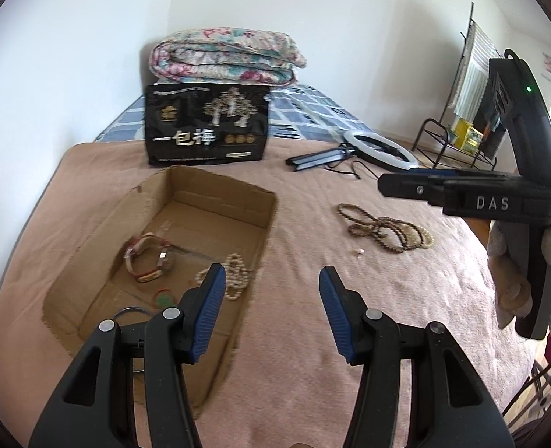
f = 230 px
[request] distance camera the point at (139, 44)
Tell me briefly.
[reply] 23.6 in, roughly.
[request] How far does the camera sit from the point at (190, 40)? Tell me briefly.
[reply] That's 26.4 in.
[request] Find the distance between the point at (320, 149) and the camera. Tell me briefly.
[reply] Maybe 20.7 in.
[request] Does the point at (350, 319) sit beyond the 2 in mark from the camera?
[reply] Yes
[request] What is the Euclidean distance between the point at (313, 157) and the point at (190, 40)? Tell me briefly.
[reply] About 31.1 in.
